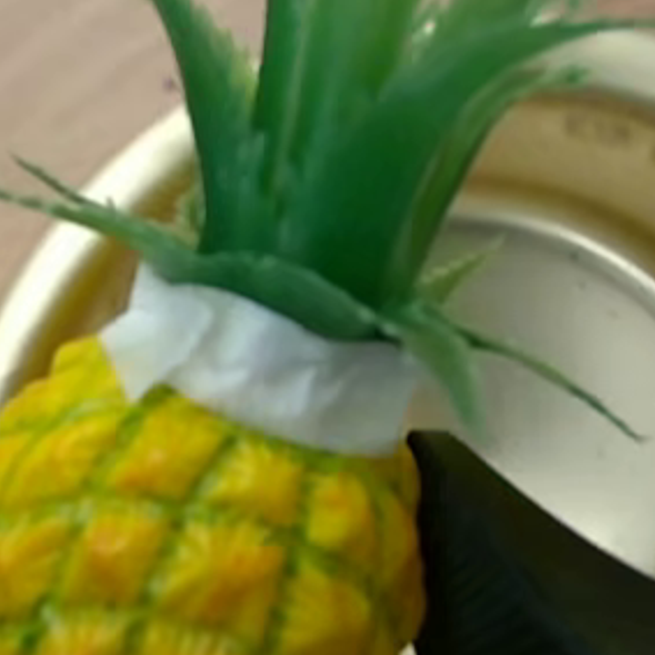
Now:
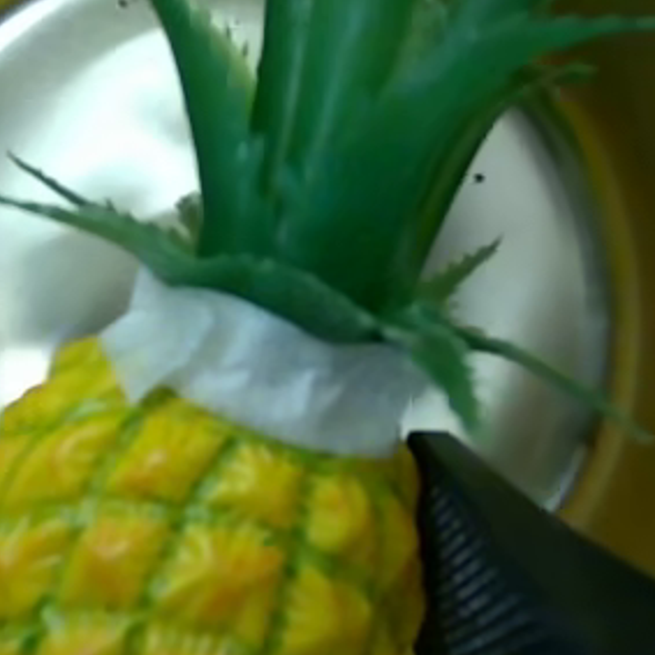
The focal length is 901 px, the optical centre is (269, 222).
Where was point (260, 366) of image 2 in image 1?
moved
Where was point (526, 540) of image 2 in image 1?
on the gripper
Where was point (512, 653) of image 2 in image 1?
on the gripper
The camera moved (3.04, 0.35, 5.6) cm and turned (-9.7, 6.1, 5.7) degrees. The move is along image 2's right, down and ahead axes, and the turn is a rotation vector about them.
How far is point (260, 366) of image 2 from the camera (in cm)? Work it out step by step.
Same point in image 1: it moved, so can't triangulate
Depth by eye ≈ 9.3 cm
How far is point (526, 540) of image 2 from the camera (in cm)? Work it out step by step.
Same point in image 1: it moves with the camera, so can't triangulate
Depth by eye ≈ 8.4 cm
